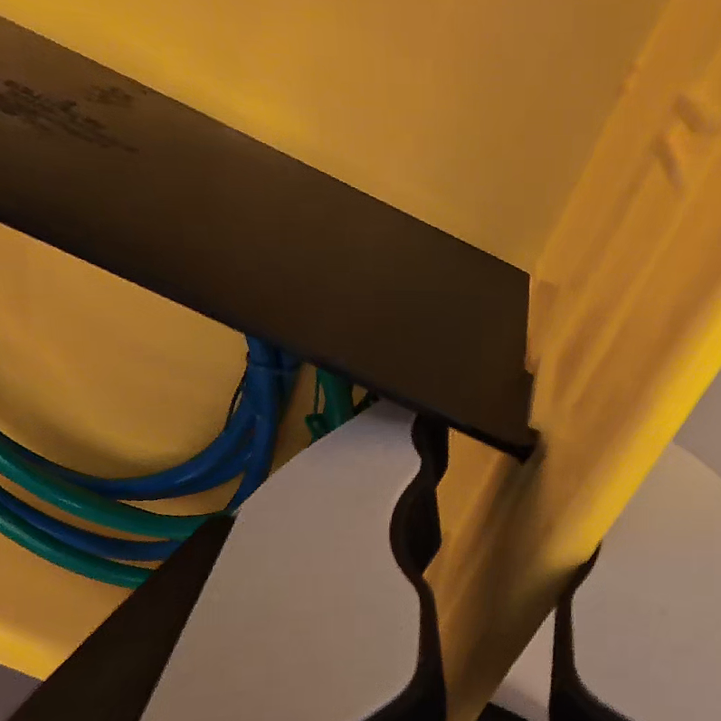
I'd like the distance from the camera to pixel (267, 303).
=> 11.4 cm.
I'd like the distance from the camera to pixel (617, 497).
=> 8.2 cm.
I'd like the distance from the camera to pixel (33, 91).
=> 15.4 cm.
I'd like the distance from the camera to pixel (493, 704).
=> 23.7 cm.
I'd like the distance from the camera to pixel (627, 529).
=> 8.7 cm.
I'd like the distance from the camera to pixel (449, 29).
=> 15.7 cm.
